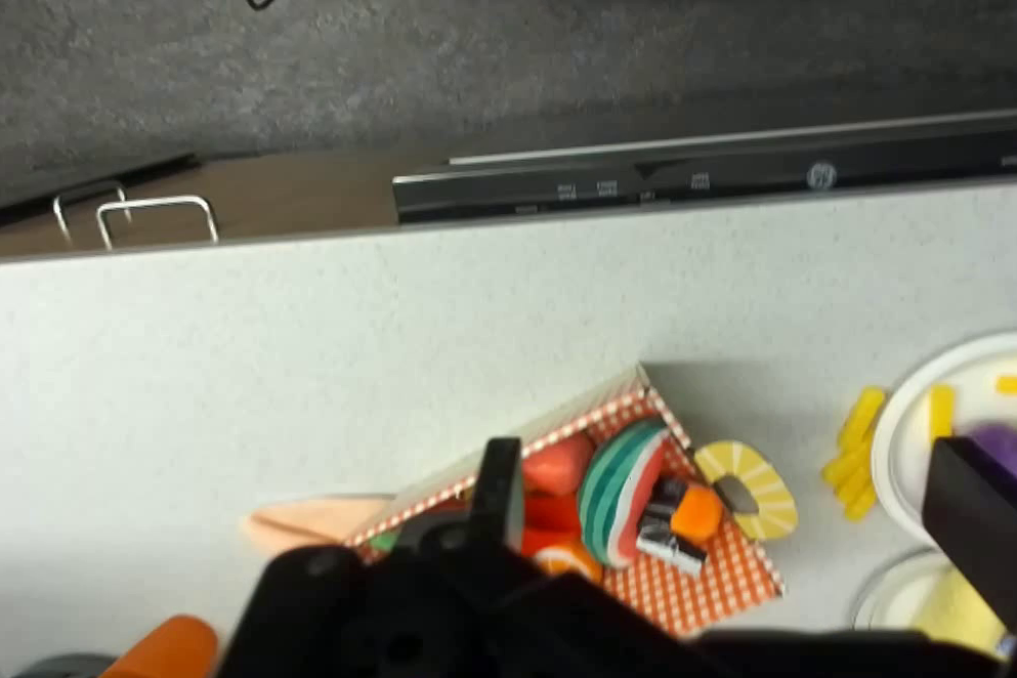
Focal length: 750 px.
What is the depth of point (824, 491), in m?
0.581
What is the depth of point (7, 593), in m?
0.719
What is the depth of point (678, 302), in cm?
53.0
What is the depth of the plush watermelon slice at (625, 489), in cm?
53.6
